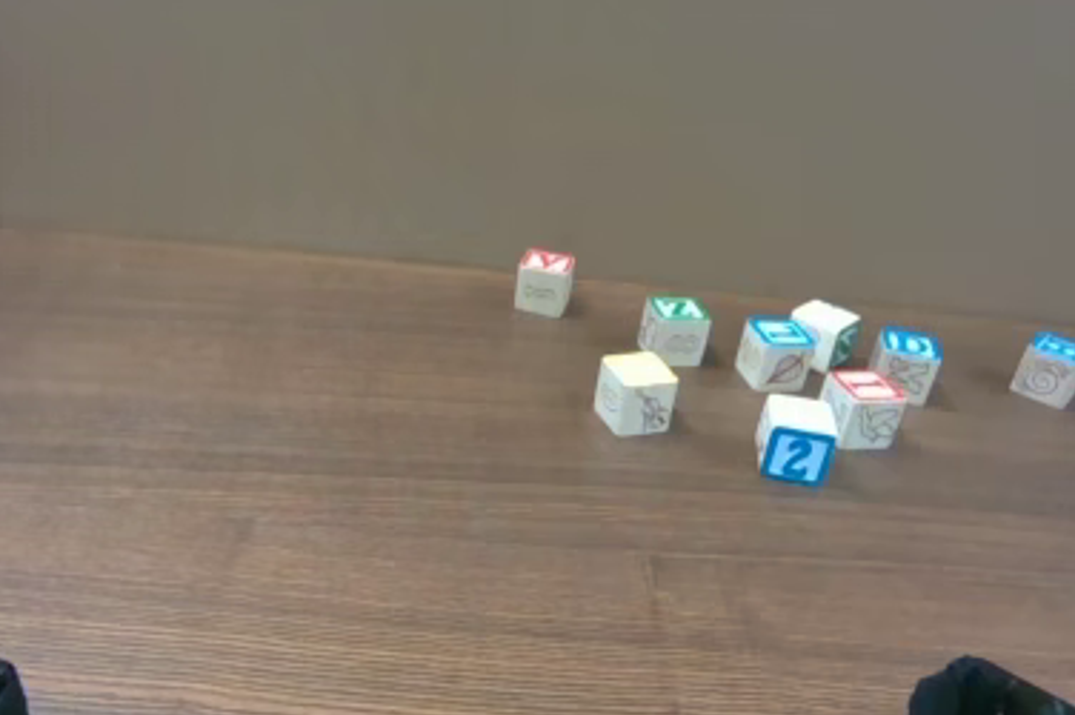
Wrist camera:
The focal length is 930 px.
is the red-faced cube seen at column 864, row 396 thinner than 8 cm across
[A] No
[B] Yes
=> [B] Yes
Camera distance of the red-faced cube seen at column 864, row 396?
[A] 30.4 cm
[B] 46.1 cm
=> [B] 46.1 cm
